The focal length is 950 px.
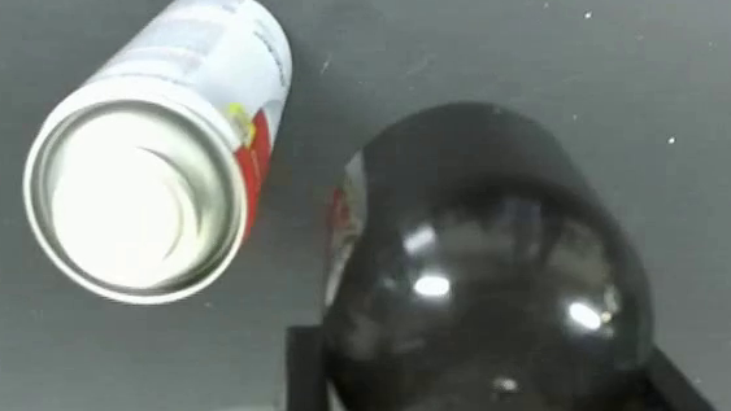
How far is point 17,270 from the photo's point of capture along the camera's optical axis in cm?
37.7

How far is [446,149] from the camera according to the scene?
15.6 centimetres

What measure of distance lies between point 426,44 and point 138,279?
169 millimetres

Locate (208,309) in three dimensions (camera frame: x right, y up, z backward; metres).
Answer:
(-0.064, -0.043, -0.384)

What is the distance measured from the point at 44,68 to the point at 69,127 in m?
0.150

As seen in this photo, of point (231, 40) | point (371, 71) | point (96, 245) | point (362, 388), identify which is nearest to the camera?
point (362, 388)

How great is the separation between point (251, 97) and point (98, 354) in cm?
18.7

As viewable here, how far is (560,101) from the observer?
1.157 ft

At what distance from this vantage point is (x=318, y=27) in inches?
13.49

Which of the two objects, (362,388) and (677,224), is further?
(677,224)

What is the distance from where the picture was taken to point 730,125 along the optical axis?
356 mm

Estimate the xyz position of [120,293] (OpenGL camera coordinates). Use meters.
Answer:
(-0.057, -0.020, -0.216)

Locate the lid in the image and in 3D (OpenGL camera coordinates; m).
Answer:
[487, 293], at (0.017, -0.013, -0.137)

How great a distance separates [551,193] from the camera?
146mm

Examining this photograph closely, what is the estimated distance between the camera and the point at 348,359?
14.4 centimetres

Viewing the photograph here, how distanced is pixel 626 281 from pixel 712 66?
0.228 meters

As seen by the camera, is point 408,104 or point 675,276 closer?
point 408,104

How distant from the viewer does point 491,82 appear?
0.350 metres
